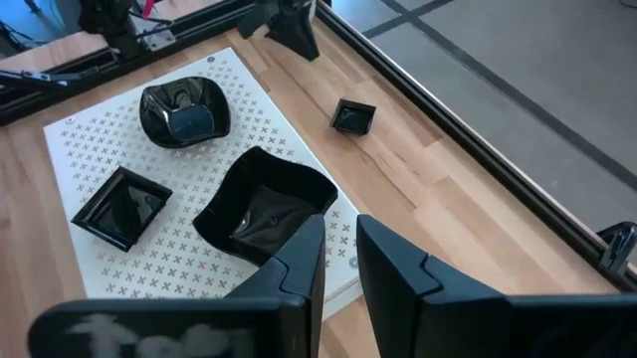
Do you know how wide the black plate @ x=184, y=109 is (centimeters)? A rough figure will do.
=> 8 centimeters
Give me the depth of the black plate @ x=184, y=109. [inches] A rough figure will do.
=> 13 inches
